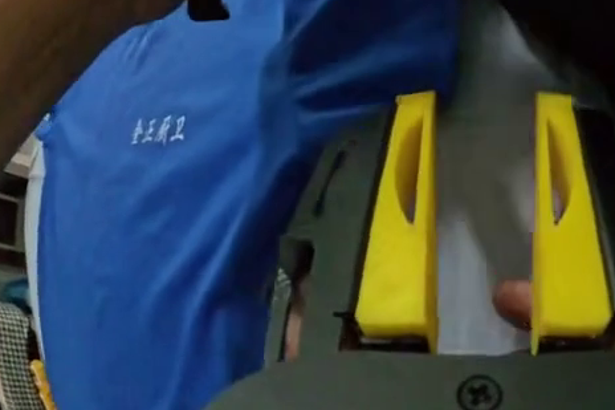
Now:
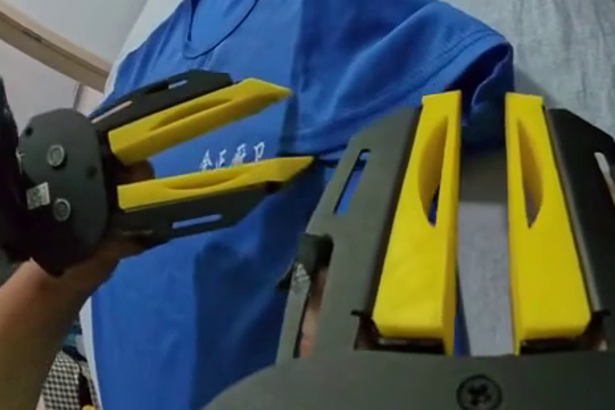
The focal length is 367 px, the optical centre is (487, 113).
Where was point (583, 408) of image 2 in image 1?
on the gripper
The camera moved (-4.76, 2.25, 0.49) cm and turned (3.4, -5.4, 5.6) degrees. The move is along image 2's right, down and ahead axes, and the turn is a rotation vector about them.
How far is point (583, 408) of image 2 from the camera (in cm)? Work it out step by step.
Same point in image 1: it moves with the camera, so can't triangulate
Depth by eye ≈ 4.2 cm
